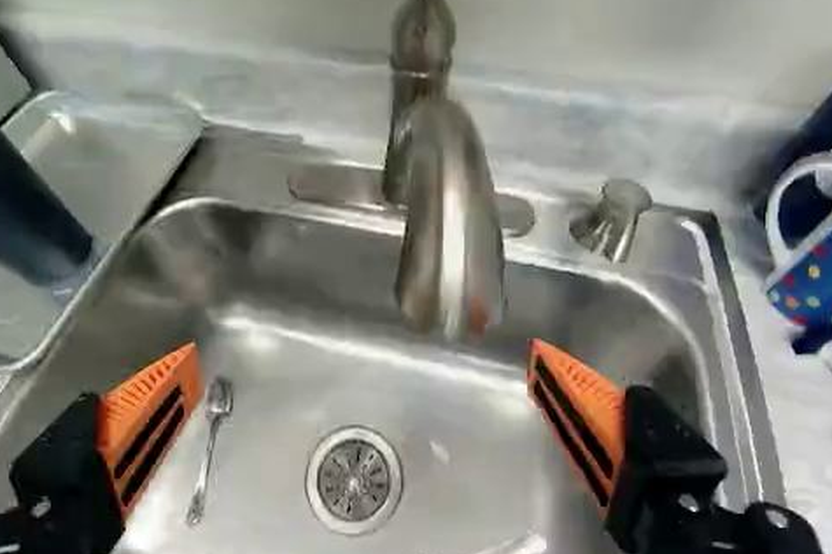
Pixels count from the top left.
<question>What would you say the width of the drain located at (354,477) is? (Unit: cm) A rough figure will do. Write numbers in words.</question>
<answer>Eleven centimetres</answer>
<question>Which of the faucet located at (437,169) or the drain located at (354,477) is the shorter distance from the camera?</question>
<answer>The faucet</answer>
